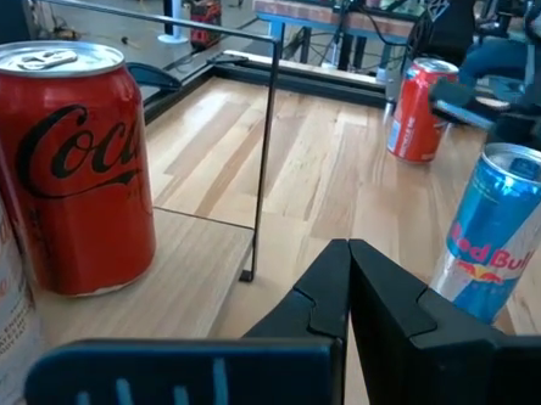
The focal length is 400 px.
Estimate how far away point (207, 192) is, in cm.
39.6
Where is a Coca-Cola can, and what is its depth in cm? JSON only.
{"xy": [73, 163], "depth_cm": 16.8}
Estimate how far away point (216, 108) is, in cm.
57.9
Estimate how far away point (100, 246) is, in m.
0.197
